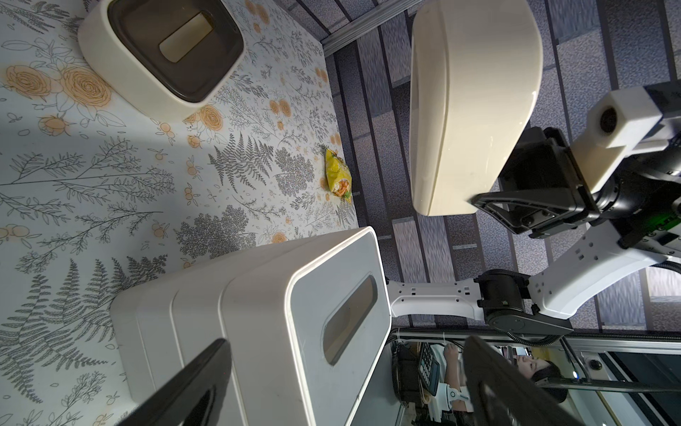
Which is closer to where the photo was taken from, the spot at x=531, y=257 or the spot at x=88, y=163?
the spot at x=88, y=163
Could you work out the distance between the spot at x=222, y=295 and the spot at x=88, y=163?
8.9 in
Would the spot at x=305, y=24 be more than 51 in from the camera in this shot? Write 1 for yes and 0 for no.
0
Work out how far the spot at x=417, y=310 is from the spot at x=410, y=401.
21.4 in
